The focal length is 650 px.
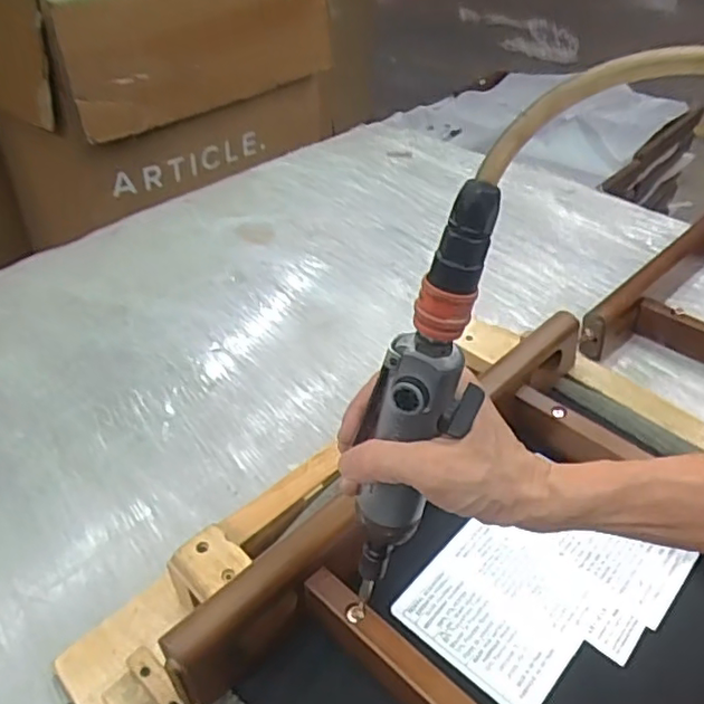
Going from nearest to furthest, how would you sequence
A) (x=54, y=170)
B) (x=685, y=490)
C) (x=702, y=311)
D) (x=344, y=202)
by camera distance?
(x=685, y=490) → (x=702, y=311) → (x=344, y=202) → (x=54, y=170)

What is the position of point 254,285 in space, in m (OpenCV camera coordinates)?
(-0.139, -0.094, 0.930)

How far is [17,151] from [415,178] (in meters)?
0.860

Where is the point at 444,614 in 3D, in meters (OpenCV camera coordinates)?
(0.070, 0.198, 0.495)

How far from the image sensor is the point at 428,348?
1.065 feet

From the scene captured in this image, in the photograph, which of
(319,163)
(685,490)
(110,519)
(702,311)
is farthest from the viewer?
(319,163)

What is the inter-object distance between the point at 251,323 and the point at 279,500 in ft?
1.131

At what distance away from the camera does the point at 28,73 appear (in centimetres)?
121.2

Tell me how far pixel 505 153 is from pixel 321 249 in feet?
2.394

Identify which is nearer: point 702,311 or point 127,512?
point 127,512

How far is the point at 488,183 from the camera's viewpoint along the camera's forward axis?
0.290 m

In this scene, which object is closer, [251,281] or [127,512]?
[127,512]

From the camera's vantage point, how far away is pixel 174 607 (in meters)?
0.552

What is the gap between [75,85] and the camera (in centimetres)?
120.7

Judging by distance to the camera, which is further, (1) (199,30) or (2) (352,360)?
(1) (199,30)

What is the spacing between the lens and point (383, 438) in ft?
1.152

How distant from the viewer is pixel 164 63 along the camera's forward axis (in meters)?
1.451

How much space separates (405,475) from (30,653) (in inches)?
15.88

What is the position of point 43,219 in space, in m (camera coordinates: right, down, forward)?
(-0.718, -0.308, 1.521)

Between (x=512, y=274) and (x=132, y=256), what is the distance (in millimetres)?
559

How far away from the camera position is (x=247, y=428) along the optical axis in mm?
724

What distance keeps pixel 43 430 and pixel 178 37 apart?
103.3 cm

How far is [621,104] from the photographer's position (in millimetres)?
1960
